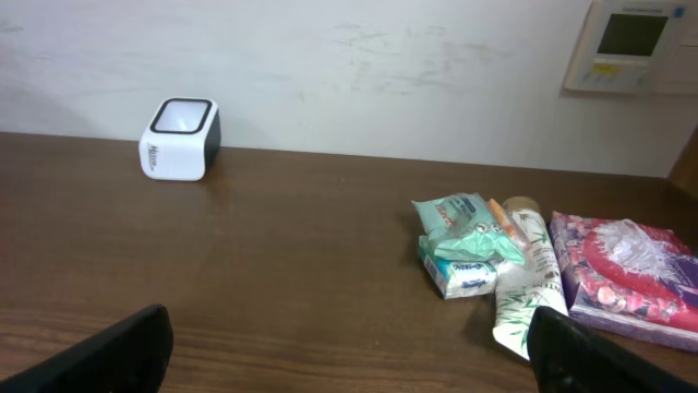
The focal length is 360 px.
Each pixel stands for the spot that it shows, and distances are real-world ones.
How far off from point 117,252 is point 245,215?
0.142 meters

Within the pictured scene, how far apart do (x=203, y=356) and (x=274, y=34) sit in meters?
0.465

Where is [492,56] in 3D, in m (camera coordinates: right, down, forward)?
(0.228, -0.217, 0.548)

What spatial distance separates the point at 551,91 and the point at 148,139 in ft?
2.025

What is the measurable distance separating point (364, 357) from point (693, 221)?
21.33 inches

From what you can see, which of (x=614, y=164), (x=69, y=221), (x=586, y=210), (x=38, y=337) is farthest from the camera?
(x=614, y=164)

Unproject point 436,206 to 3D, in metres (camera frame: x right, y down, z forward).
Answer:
(0.102, 0.013, 0.399)

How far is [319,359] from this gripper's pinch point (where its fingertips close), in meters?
0.203

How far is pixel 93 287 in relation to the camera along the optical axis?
32.3 centimetres

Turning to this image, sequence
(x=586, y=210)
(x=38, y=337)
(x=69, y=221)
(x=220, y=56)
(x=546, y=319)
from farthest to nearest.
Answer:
1. (x=220, y=56)
2. (x=586, y=210)
3. (x=69, y=221)
4. (x=38, y=337)
5. (x=546, y=319)

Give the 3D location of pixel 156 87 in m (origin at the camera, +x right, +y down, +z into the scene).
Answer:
(-0.318, -0.181, 0.591)

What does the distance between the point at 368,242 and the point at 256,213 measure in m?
0.147

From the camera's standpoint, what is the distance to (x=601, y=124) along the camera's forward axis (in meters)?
0.590

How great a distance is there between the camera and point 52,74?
1.921 ft

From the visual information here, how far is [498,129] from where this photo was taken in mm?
603

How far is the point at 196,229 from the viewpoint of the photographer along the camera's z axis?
1.344ft

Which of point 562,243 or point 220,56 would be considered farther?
point 220,56

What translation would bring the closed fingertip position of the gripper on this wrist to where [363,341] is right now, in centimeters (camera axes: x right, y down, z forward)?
(1.5, 8.5, 19.7)

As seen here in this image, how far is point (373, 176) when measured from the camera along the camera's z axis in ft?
1.850

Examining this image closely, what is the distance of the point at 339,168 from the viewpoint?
58.0 centimetres

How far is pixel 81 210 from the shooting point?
0.430 metres

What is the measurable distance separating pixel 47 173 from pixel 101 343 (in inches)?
22.71

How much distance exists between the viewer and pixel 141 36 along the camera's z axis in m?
0.553

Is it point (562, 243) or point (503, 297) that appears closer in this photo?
point (503, 297)

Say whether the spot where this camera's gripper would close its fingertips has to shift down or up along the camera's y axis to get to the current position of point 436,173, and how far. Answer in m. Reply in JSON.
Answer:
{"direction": "up", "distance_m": 0.072}

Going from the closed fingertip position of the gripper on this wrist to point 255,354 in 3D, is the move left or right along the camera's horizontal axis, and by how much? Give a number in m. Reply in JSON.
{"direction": "left", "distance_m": 0.070}

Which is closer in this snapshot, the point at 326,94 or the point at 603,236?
the point at 603,236
